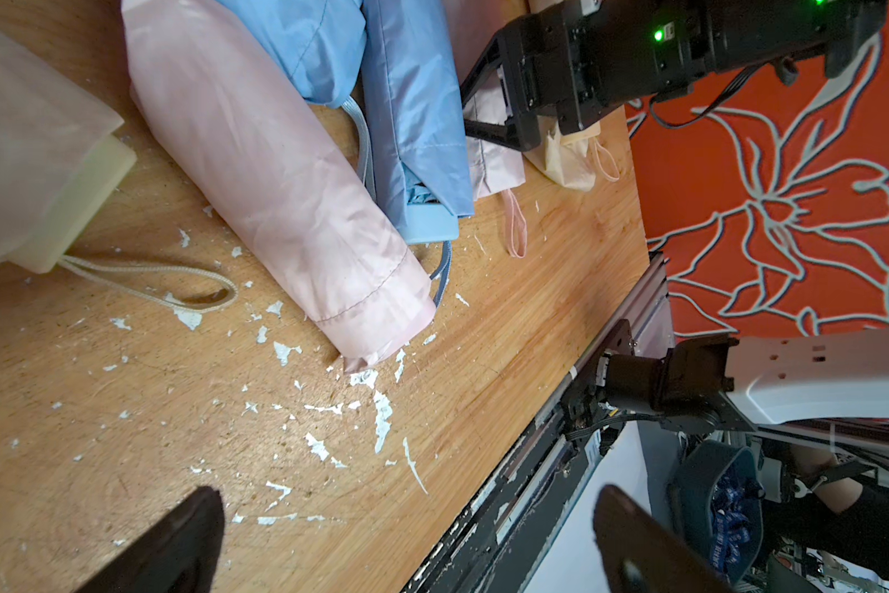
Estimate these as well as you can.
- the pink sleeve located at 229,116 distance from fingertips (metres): 0.149
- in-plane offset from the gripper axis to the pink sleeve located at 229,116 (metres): left: 0.073, up: 0.079
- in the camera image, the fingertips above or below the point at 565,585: above
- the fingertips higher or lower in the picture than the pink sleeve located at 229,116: lower
